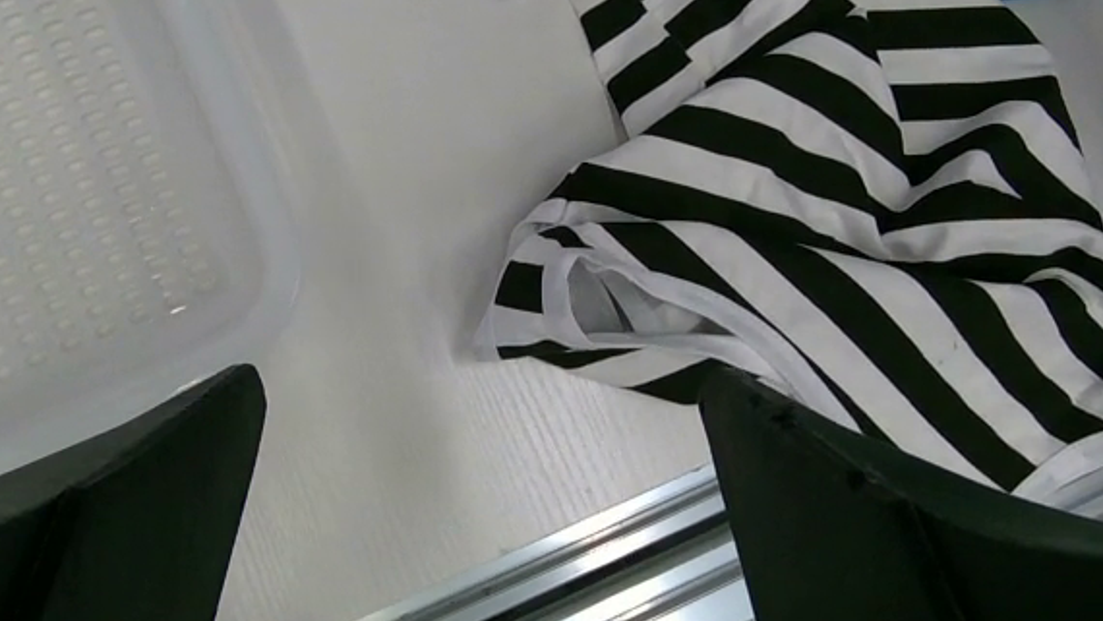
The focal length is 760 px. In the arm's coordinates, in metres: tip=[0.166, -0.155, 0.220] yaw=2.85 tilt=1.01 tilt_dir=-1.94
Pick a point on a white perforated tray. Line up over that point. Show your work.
White perforated tray: at (33, 113)
Spot straight below the gripper: (434, 394)
Error right in the image ≈ -0.189 m
Error up in the image ≈ 0.127 m
Image right, in the arm's axes = (cos(yaw), sin(yaw)) = (cos(2.85), sin(2.85)) = (-0.958, 0.287)
Image up, in the arm's axes = (-sin(yaw), cos(yaw)) = (-0.287, -0.958)
Move = error right × image right + error up × image up = -0.189 × (-0.958, 0.287) + 0.127 × (-0.287, -0.958) = (0.145, -0.176) m
New position = tip + move = (0.166, -0.155) + (0.145, -0.176) = (0.311, -0.331) m
Length of the move = √(0.145² + (-0.176)²) = 0.228 m
Lined up already (within 0.02 m)? 0.228 ≥ 0.02, so no
